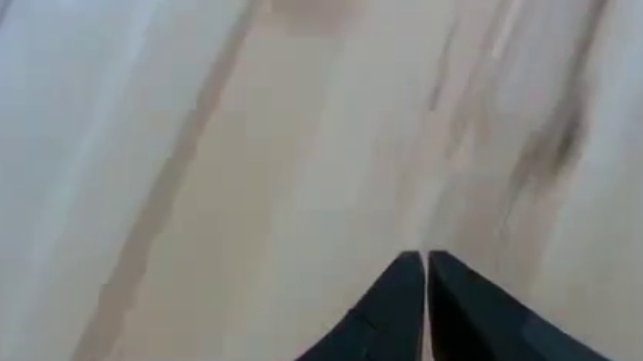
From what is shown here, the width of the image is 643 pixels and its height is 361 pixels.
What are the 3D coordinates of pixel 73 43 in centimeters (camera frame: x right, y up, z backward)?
(-10.8, 6.0, -23.3)

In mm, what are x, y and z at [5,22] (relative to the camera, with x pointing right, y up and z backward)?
(-145, 73, -248)

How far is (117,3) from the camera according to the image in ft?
0.755

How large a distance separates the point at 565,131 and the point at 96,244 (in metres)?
0.183

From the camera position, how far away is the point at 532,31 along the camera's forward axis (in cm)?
17.2

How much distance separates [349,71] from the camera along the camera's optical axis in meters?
0.190

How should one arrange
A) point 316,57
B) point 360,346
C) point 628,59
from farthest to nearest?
point 316,57, point 628,59, point 360,346

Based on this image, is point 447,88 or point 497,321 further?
point 447,88

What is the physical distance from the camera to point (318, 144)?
0.618ft

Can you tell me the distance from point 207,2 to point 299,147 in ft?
0.255

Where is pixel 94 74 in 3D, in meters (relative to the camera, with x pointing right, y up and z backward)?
(-0.096, 0.045, -0.226)

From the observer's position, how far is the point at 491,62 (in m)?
0.174

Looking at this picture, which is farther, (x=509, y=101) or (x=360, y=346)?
(x=509, y=101)

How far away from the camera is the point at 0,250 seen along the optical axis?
0.222 meters

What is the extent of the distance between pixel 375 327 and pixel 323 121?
127 mm

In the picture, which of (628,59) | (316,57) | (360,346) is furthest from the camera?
(316,57)

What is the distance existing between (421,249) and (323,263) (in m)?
0.036

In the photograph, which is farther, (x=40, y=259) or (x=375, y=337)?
(x=40, y=259)

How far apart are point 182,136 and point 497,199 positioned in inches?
4.90

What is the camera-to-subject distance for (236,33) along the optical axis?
209 millimetres

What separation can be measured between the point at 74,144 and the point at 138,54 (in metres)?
0.046

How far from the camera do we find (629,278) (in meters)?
0.147

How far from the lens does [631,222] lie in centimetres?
15.0
